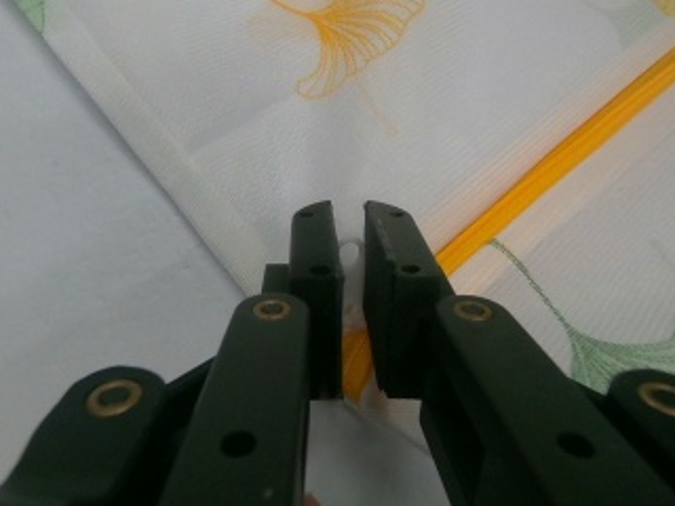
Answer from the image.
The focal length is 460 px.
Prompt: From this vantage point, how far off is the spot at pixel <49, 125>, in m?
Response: 0.119 meters.

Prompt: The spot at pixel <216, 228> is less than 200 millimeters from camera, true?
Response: Yes.

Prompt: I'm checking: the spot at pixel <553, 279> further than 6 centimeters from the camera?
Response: Yes.

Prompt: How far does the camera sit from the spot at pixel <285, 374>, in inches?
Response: 2.4 inches.

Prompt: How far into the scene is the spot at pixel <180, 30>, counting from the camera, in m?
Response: 0.131 meters.

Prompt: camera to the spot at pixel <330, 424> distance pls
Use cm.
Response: 9.7 centimeters.

